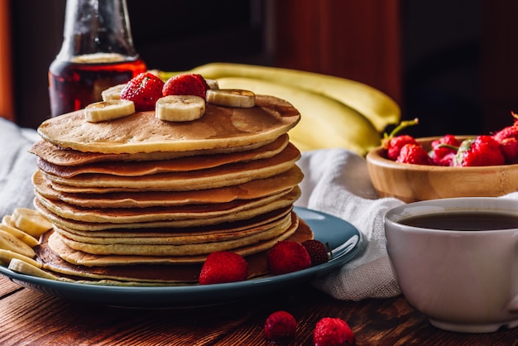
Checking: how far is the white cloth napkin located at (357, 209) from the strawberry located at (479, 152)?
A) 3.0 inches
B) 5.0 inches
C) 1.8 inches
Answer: A)
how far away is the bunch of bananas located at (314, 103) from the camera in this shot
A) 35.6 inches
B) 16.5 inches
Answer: A)
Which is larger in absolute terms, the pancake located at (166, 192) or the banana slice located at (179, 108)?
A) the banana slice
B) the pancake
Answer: B)
